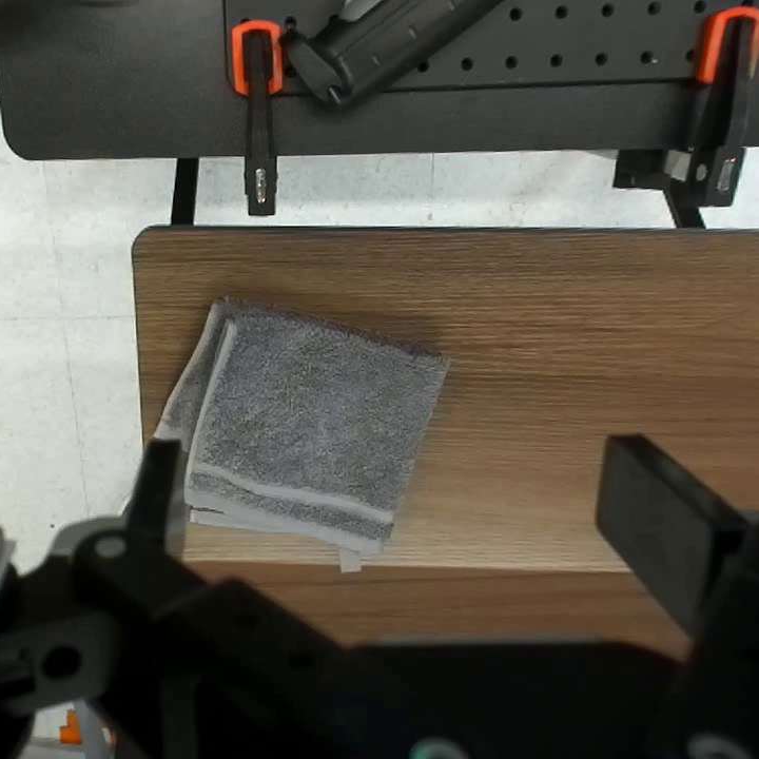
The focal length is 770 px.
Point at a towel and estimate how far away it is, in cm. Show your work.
Location: (300, 404)
Edges: (171, 395), (413, 466)
Apparent size = sqrt((413 - 171)^2 + (466 - 395)^2) = 252 px
Actual size ≈ 18.5 cm
Distance = focal length * actual size / apparent size = 770 * 18.5 / 252 = 56.5 cm
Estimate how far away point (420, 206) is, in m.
1.219
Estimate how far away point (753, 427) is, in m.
0.582
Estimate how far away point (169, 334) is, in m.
0.581
